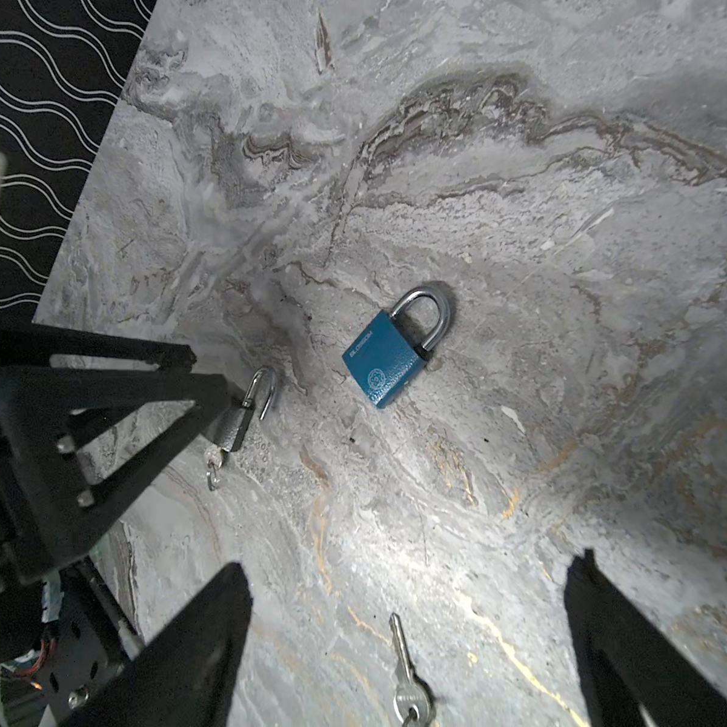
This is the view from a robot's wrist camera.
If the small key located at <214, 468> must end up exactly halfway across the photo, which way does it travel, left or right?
right

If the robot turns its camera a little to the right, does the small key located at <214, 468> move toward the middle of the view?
no

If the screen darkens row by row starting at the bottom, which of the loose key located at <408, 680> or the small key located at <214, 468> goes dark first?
the loose key

